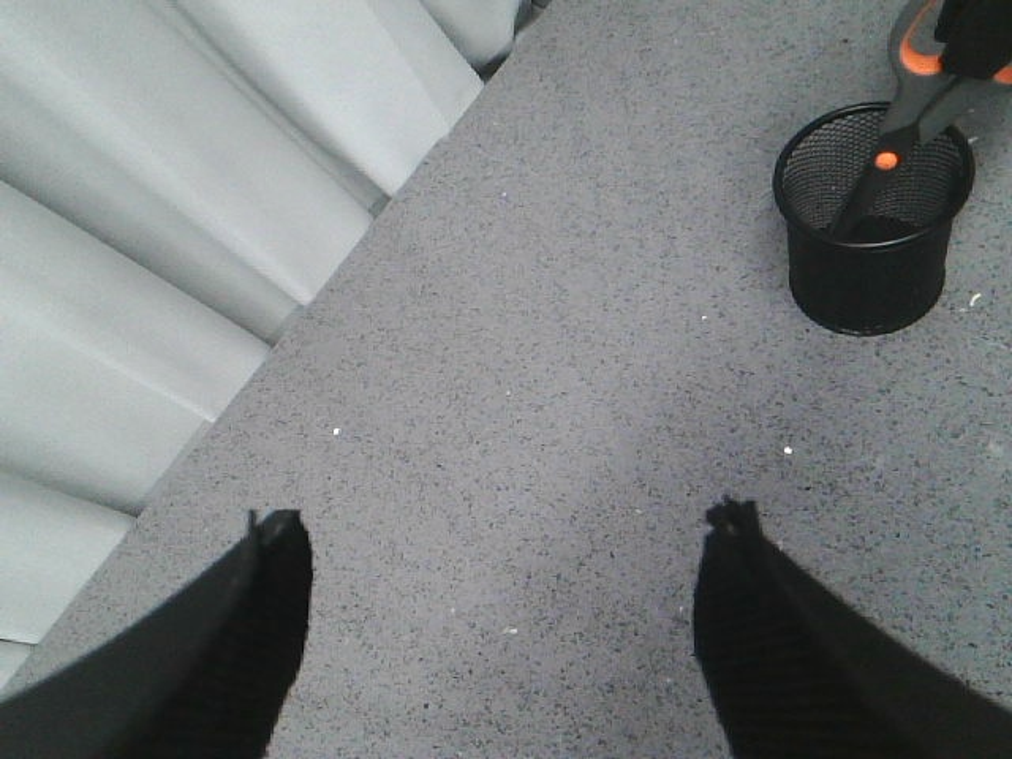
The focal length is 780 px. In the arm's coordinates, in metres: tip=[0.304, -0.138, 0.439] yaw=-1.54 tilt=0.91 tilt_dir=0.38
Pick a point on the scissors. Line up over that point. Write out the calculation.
Scissors: pixel (943, 83)
Where the gripper would land: (752, 705)
Gap right in the image ≈ 0.123 m
Gap up in the image ≈ 0.236 m
Image right, in the arm's axes = (cos(yaw), sin(yaw)) = (cos(-1.54), sin(-1.54)) = (0.031, -1.000)
Image up, in the arm's axes = (-sin(yaw), cos(yaw)) = (1.000, 0.031)
Move = gap right × image right + gap up × image up = 0.123 × (0.031, -1.000) + 0.236 × (1.000, 0.031) = (0.240, -0.116) m
Goal = tip + move = (0.304, -0.138) + (0.240, -0.116) = (0.544, -0.254) m
Length of the move = √(0.240² + (-0.116)²) = 0.267 m
Lined up before moving (within 0.02 m)? 0.267 ≥ 0.02, so no
